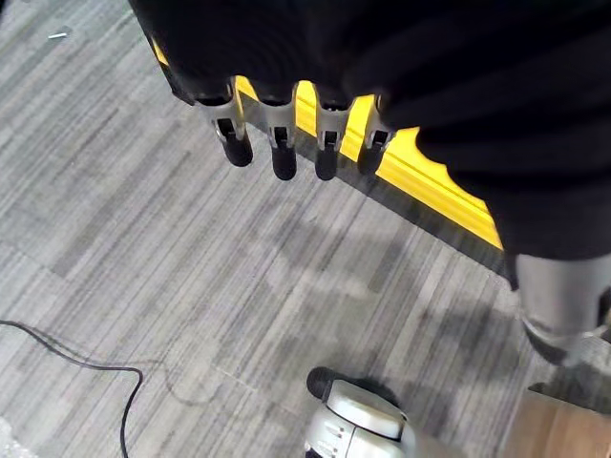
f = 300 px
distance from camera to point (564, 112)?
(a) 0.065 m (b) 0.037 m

a

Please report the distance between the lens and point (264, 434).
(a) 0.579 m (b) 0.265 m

a

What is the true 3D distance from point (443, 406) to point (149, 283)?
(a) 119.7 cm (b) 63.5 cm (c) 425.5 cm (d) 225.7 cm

b

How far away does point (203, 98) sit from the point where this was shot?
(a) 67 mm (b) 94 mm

b

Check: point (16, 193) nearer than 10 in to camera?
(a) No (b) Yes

a

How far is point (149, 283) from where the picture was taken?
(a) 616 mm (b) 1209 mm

a

